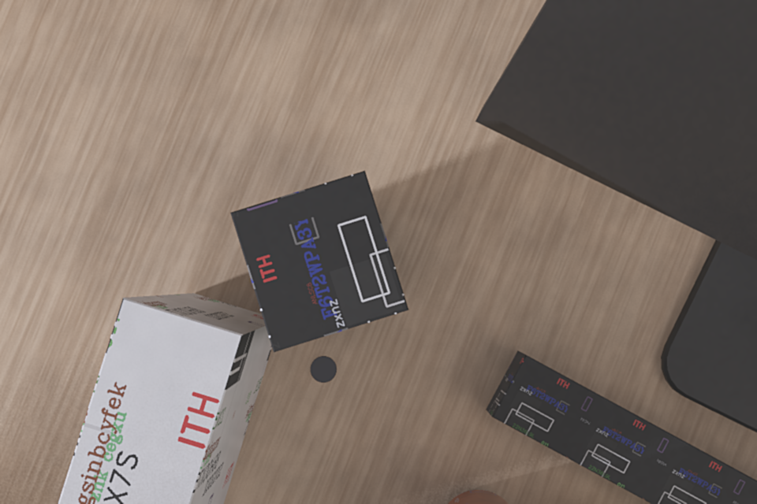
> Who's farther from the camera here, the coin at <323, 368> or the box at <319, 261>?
The coin
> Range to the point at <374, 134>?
28 in
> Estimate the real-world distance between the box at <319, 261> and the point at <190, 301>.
6 in
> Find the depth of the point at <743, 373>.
28 in
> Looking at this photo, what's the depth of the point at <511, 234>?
28 in
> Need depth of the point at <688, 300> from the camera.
28 in
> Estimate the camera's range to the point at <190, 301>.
25 in
